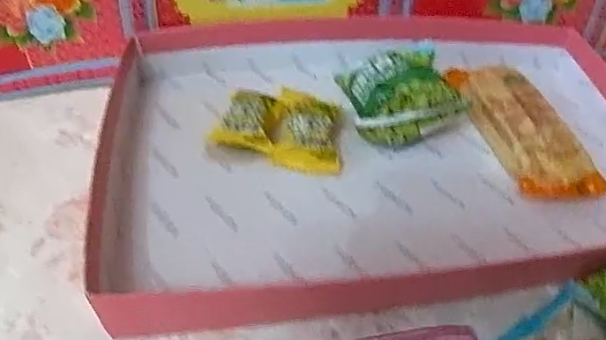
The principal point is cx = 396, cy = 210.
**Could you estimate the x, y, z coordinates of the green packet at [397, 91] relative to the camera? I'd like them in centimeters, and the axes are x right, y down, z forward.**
1.0, -6.5, 26.4

